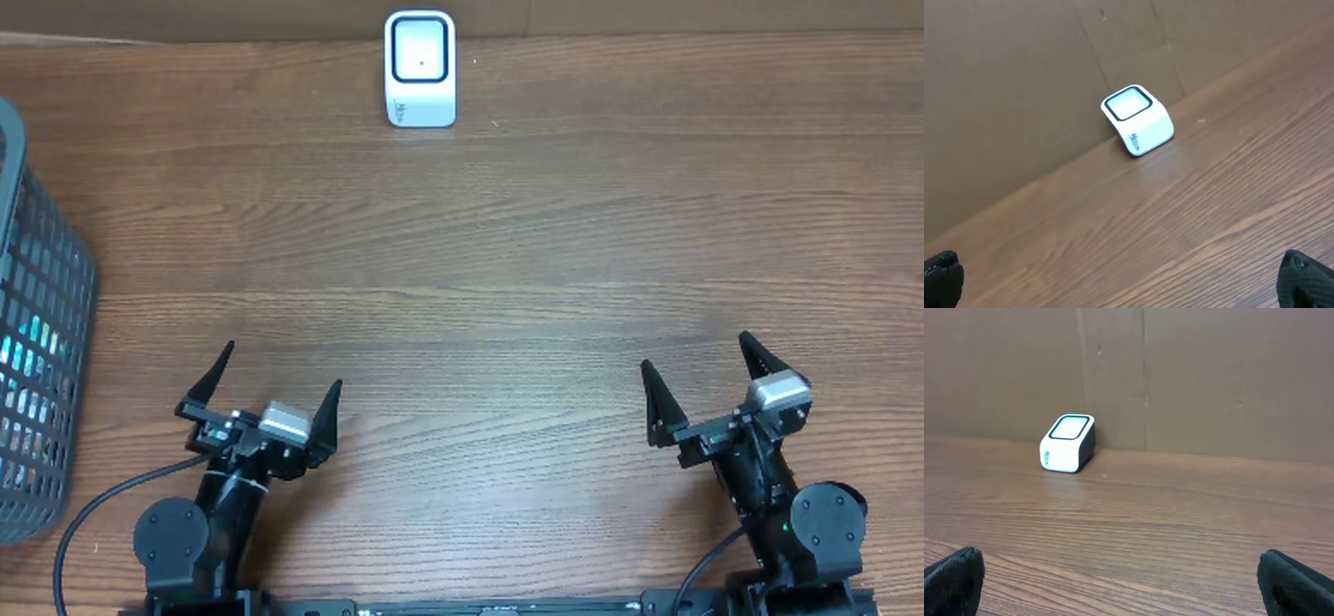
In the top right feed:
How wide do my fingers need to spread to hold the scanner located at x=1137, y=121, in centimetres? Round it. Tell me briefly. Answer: The width of the scanner located at x=1137, y=121 is 9 cm.
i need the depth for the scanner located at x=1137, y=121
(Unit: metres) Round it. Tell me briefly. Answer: The estimated depth of the scanner located at x=1137, y=121 from the camera is 0.50 m.
